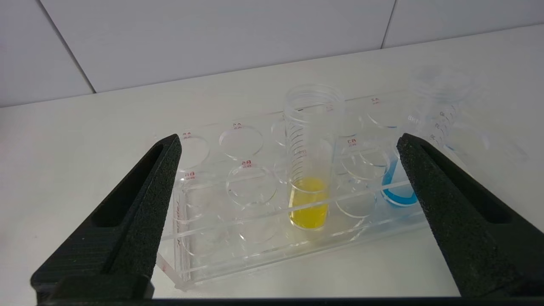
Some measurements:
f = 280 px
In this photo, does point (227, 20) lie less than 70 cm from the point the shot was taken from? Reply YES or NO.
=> YES
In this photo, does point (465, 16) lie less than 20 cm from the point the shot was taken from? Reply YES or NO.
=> NO
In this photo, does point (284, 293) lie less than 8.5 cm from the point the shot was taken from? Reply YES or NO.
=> NO
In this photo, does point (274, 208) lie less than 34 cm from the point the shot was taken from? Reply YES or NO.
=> YES
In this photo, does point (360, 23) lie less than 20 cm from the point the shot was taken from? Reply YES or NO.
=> NO
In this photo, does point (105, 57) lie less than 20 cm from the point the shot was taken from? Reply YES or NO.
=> NO
